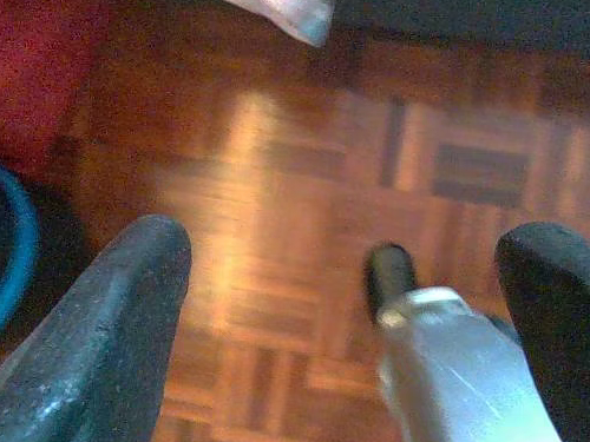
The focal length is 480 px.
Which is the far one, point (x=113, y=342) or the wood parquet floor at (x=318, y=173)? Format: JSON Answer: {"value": "wood parquet floor at (x=318, y=173)"}
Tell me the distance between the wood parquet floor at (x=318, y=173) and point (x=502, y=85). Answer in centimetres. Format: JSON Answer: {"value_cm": 29.2}
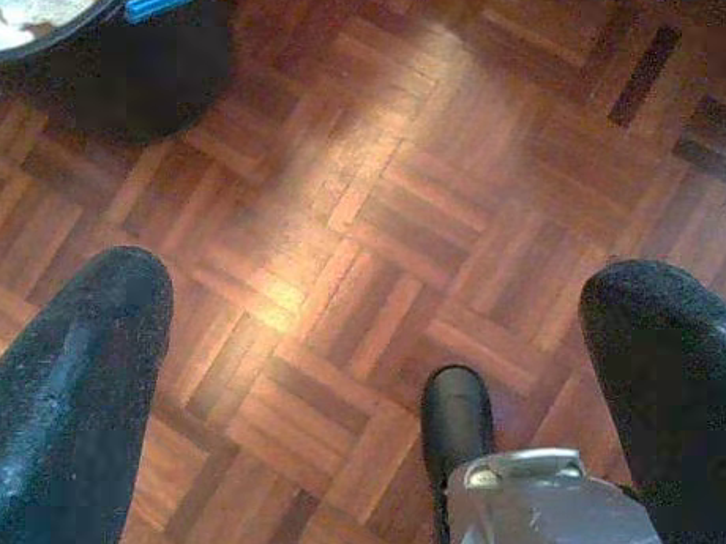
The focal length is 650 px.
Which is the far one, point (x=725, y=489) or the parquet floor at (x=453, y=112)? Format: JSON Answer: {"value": "parquet floor at (x=453, y=112)"}
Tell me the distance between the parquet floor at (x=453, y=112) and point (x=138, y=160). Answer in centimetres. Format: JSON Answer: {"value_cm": 36.1}
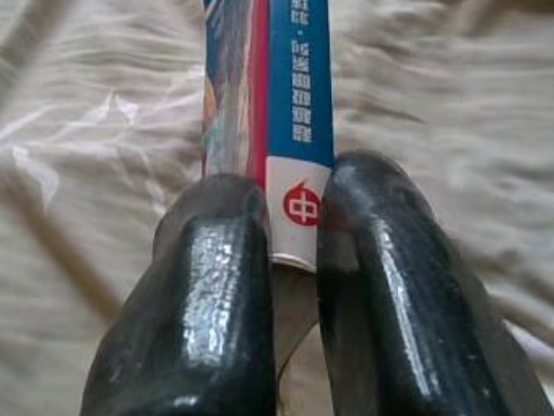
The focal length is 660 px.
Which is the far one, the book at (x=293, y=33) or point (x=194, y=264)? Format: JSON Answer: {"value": "book at (x=293, y=33)"}
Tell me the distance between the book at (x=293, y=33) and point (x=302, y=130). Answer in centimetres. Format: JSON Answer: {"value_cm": 2.2}
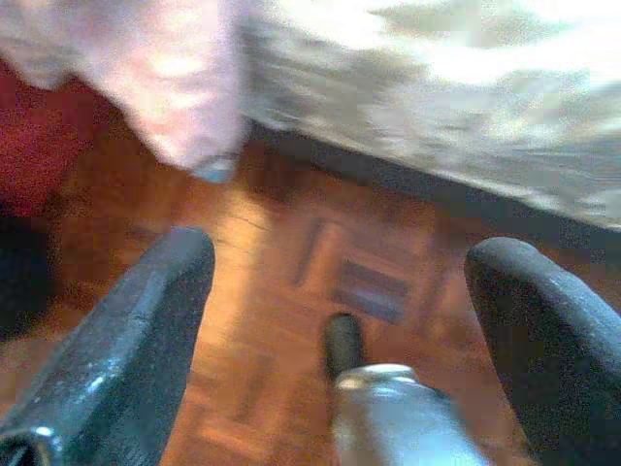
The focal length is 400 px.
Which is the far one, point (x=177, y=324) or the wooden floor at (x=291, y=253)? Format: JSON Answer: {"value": "wooden floor at (x=291, y=253)"}
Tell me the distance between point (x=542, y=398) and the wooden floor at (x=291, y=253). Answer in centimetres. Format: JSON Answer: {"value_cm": 61.8}
